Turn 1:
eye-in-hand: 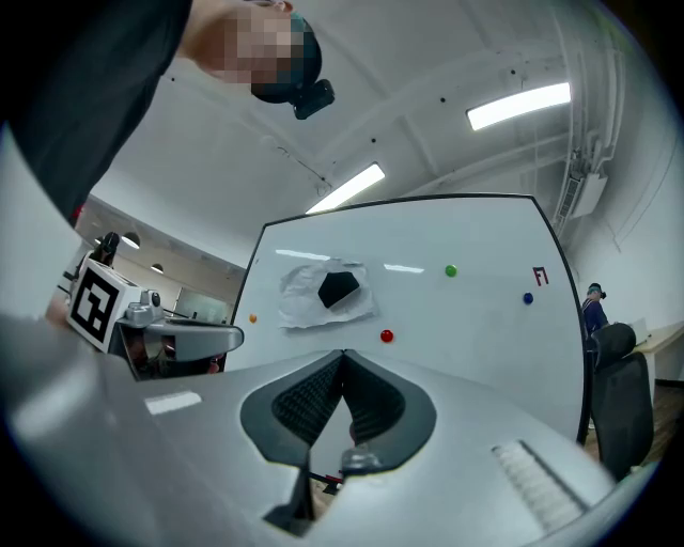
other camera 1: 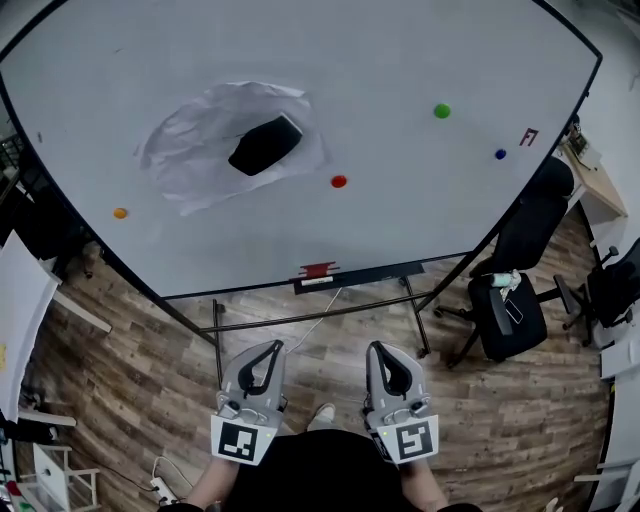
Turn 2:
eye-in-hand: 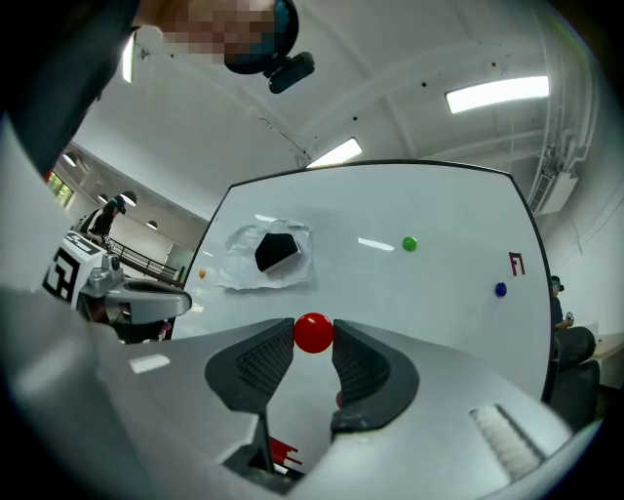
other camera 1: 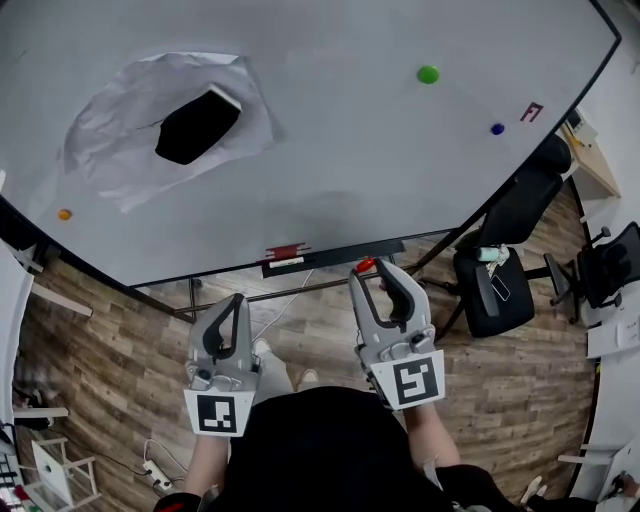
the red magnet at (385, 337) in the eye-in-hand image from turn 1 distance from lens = 0.4 m
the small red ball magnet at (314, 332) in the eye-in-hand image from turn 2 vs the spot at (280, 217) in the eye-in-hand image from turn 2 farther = the spot at (280, 217) in the eye-in-hand image from turn 2
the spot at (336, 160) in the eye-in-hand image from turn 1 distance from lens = 2.3 m
